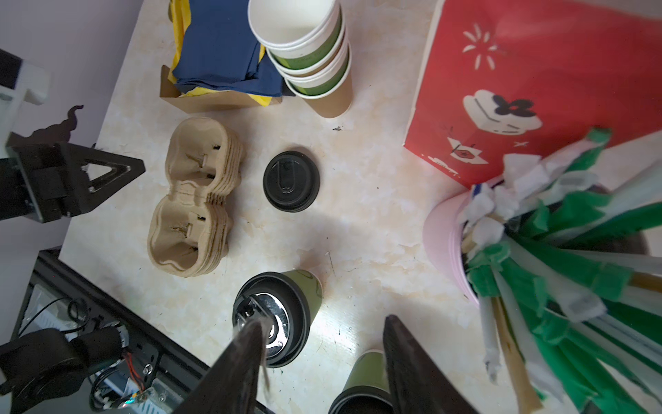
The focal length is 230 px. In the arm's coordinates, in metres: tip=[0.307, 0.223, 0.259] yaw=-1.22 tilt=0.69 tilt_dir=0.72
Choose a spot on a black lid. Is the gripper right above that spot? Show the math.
Black lid: at (290, 181)
Where the gripper would land: (369, 263)
Error right in the image ≈ -0.108 m
Error up in the image ≈ 0.112 m
Image right, in the arm's axes = (cos(yaw), sin(yaw)) = (cos(-1.22), sin(-1.22)) = (0.344, -0.939)
Image up, in the arm's axes = (-sin(yaw), cos(yaw)) = (0.939, 0.344)
Move = error right × image right + error up × image up = -0.108 × (0.344, -0.939) + 0.112 × (0.939, 0.344) = (0.068, 0.140) m
Goal = tip + move = (0.307, 0.223) + (0.068, 0.140) = (0.375, 0.363) m
Length of the move = √(0.068² + 0.140²) = 0.156 m
Lined up (within 0.02 m)? 0.156 ≥ 0.02, so no
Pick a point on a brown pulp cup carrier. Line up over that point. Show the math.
Brown pulp cup carrier: at (191, 223)
Where the gripper would land: (369, 263)
Error right in the image ≈ -0.276 m
Error up in the image ≈ 0.056 m
Image right, in the arm's axes = (cos(yaw), sin(yaw)) = (cos(-1.22), sin(-1.22)) = (0.344, -0.939)
Image up, in the arm's axes = (-sin(yaw), cos(yaw)) = (0.939, 0.344)
Move = error right × image right + error up × image up = -0.276 × (0.344, -0.939) + 0.056 × (0.939, 0.344) = (-0.042, 0.278) m
Goal = tip + move = (0.307, 0.223) + (-0.042, 0.278) = (0.265, 0.501) m
Length of the move = √((-0.042)² + 0.278²) = 0.281 m
Already lined up (within 0.02 m)? 0.281 ≥ 0.02, so no
